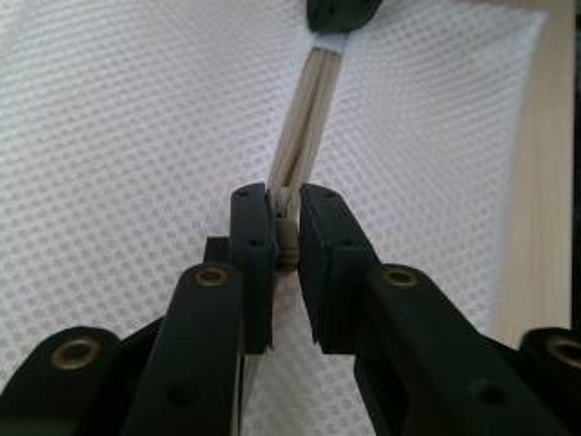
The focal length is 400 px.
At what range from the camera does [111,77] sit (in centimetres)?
13.6

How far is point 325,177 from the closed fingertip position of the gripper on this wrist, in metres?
0.036

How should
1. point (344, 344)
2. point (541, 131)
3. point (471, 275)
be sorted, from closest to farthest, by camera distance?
point (344, 344), point (471, 275), point (541, 131)

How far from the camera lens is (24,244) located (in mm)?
115

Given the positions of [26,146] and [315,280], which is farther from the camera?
[26,146]

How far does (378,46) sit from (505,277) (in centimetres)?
10.1

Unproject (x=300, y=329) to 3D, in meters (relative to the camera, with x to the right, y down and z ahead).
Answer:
(0.003, 0.035, 0.123)

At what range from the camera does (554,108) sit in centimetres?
17.1

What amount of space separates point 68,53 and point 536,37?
0.174 m

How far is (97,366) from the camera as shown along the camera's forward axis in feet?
0.174

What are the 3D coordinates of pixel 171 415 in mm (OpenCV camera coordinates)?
(-14, 23, 44)

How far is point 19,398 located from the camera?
0.047 meters

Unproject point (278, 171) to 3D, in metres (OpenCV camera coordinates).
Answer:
(-0.004, -0.016, 0.138)

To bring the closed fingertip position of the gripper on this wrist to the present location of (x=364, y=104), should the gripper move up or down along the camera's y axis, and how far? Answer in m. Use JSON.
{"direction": "up", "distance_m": 0.045}

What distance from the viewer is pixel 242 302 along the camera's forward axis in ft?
0.213

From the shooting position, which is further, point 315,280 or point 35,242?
point 35,242

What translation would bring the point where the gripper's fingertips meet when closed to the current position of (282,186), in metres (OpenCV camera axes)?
(-0.003, -0.013, 0.023)

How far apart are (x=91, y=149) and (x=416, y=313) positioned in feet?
0.373

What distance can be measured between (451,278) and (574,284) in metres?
0.073

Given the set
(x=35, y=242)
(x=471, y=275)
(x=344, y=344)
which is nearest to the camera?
(x=344, y=344)

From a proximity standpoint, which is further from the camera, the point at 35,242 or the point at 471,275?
the point at 471,275

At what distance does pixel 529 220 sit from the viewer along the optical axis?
15.2cm

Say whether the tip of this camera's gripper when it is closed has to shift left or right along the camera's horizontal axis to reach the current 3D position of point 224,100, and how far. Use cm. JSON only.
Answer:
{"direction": "left", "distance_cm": 2.4}

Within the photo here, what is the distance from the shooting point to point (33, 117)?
12.7 cm

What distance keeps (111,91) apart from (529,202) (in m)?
0.158

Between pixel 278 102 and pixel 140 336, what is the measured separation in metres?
0.105

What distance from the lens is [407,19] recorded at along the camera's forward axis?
0.167m
